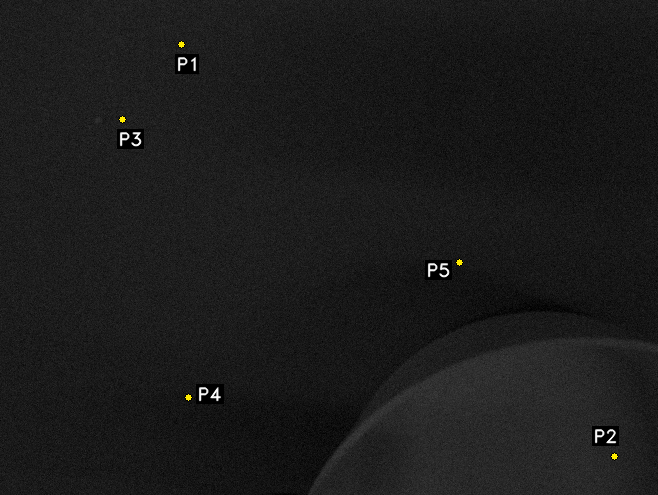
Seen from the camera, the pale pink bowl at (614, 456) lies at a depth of 0.168m.
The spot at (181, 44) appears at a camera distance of 0.158m.
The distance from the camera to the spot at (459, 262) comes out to 0.164m.
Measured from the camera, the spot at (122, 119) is 0.164m away.
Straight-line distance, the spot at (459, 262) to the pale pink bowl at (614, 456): 0.071m.
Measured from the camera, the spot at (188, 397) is 0.181m away.
